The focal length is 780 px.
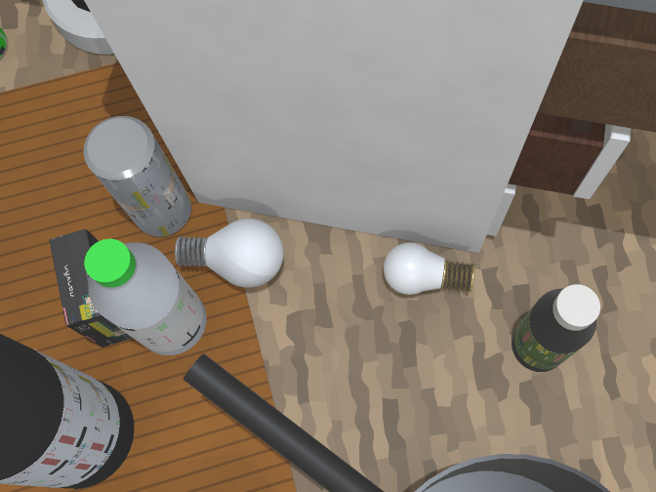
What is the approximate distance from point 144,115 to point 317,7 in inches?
15.44

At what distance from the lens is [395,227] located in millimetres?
669

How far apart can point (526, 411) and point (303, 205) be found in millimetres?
255

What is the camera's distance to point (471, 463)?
52.0 centimetres

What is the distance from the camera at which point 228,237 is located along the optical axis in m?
0.643

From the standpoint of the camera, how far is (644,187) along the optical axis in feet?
2.290

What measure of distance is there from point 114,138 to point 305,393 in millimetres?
257

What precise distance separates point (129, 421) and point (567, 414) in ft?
1.183

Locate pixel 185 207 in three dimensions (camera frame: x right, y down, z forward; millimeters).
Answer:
(-125, -34, 690)

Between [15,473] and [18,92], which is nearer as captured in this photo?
[15,473]

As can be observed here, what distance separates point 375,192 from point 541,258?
179mm

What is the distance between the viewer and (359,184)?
0.597m

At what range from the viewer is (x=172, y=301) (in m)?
0.573

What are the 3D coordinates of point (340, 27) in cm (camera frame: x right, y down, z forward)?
(0.6, -11.4, 40.5)

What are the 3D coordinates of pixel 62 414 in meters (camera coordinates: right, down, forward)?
(-0.169, 0.107, 0.504)

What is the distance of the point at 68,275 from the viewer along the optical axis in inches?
23.97

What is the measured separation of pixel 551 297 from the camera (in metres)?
0.560

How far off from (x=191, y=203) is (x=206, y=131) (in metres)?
0.162

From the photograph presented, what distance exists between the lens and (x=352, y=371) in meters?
0.659
